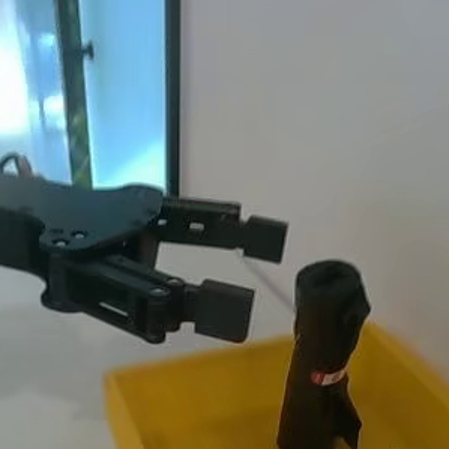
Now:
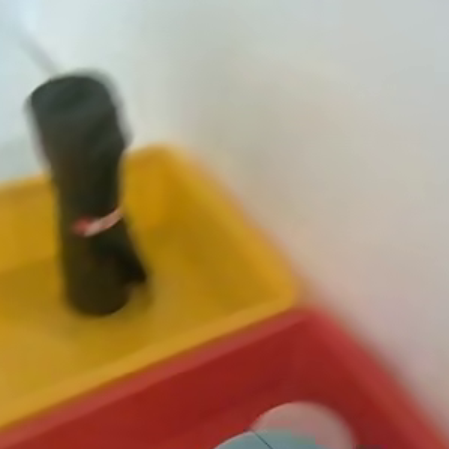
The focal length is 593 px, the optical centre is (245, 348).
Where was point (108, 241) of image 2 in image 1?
[335, 392]
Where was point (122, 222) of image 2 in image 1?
[345, 380]
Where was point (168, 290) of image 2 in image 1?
[369, 443]
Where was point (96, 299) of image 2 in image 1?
[311, 445]
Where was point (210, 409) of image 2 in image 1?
out of view
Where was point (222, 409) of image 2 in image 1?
out of view
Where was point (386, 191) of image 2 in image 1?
out of view
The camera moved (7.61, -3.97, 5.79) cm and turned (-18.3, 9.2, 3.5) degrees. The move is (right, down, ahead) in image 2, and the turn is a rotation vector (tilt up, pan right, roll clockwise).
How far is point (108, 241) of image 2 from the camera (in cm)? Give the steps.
In image 1: (335, 392)
Lens distortion: small
Corrected for the turn = (335, 392) rotated by (18.3, -9.2, -3.5) degrees = (236, 197)
Disparity in x = 236 − 108 = 128 px
Pixels from centre = 236 − 245 = -9 px
Depth = (focal length × move right − pixels from centre × move ahead) / disparity = (593 × 7.61 − (-9) × 5.79) / 128 = (4512.73 − (-52.11)) / 128 = 4564.84 / 128 = 35.7 cm
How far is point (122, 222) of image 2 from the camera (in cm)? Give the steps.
In image 1: (345, 380)
Lens distortion: small
Corrected for the turn = (345, 380) rotated by (18.3, -9.2, -3.5) degrees = (246, 184)
Disparity in x = 246 − 122 = 124 px
Pixels from centre = 246 − 245 = 1 px
Depth = (focal length × move right − pixels from centre × move ahead) / disparity = (593 × 7.61 − 1 × 5.79) / 124 = (4512.73 − 5.79) / 124 = 4506.94 / 124 = 36.3 cm
